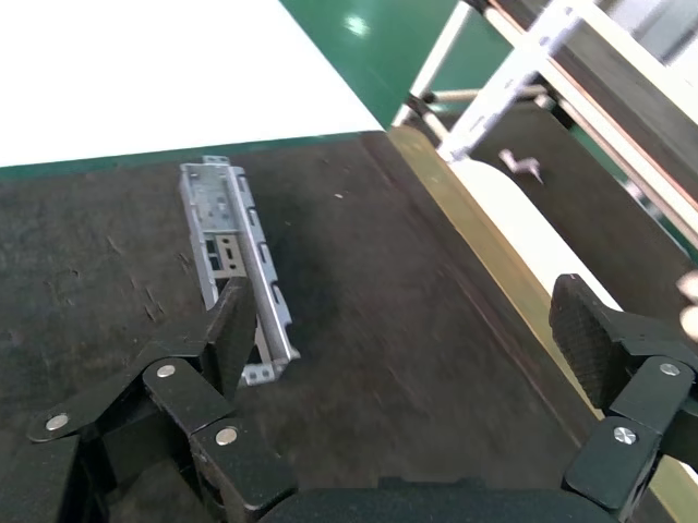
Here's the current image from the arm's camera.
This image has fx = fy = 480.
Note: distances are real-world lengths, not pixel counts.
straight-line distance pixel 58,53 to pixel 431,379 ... 13 inches
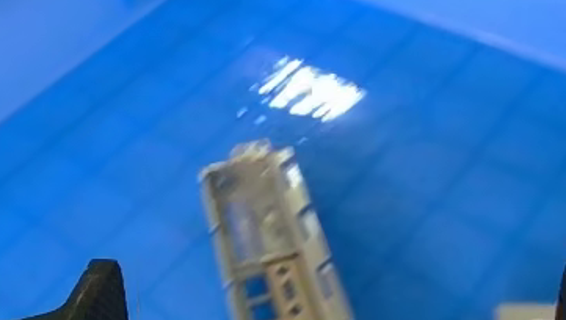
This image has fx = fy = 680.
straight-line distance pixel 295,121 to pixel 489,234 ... 4 inches
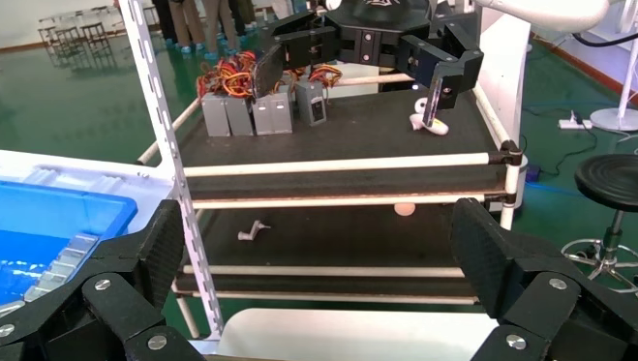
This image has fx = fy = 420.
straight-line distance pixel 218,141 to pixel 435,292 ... 34 inches
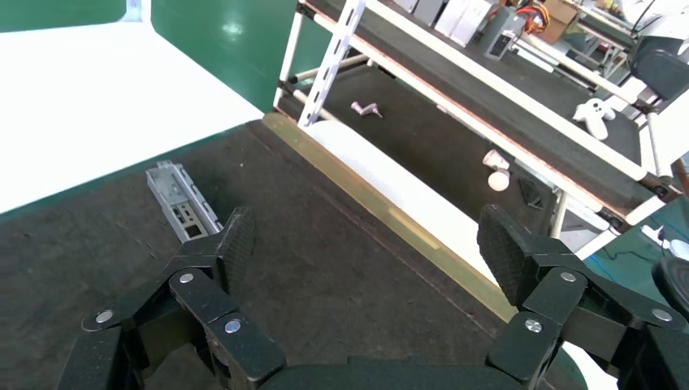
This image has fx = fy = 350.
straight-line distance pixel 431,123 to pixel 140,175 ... 52 inches
